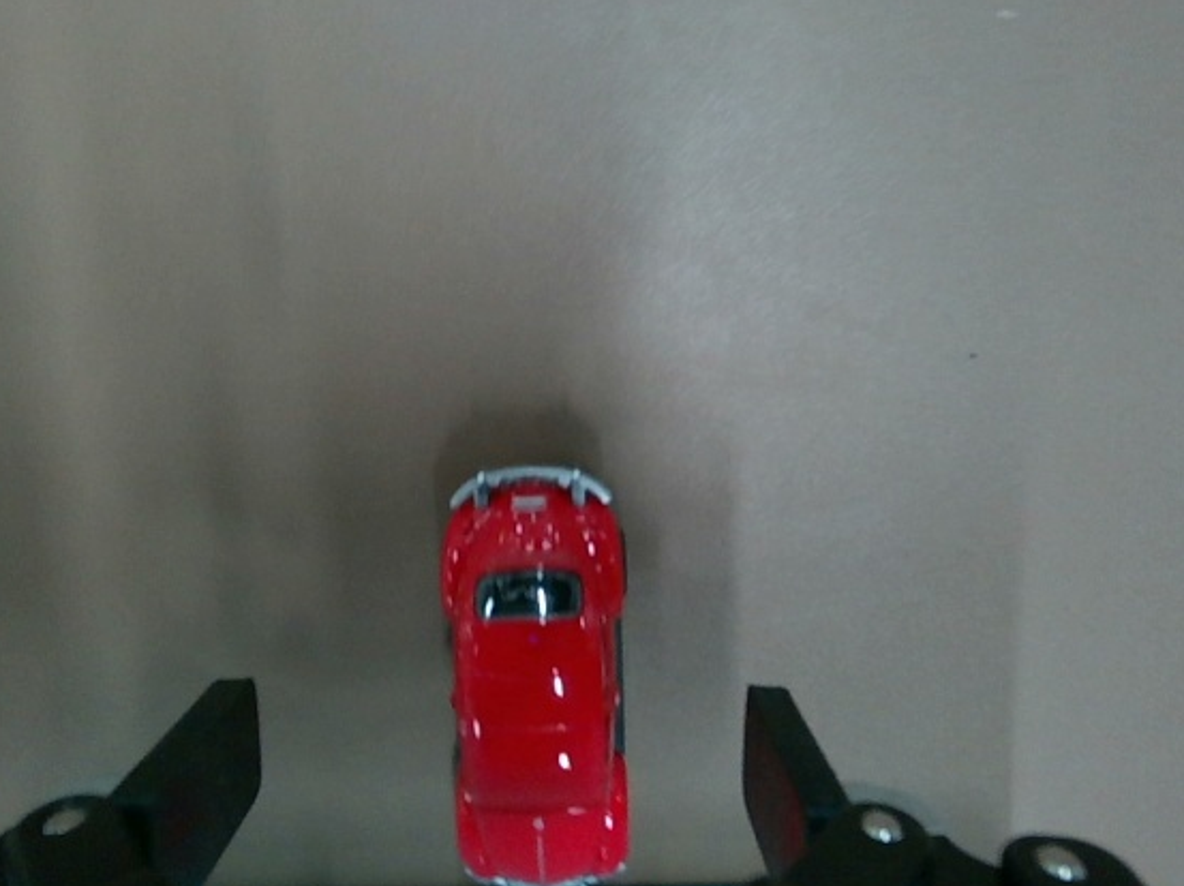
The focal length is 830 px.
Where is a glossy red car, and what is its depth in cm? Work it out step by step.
Position in the image: (532, 572)
Opposite edges: (455, 679), (620, 677)
Apparent span = √((620 - 455)² + (679 - 677)²) = 165 px
Physical span ≈ 3.9 cm
Distance = focal length · physical span / apparent span = 830 · 3.9 / 165 = 19.6 cm
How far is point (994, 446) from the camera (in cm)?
21.7
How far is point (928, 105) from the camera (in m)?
0.202
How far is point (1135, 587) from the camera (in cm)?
22.3
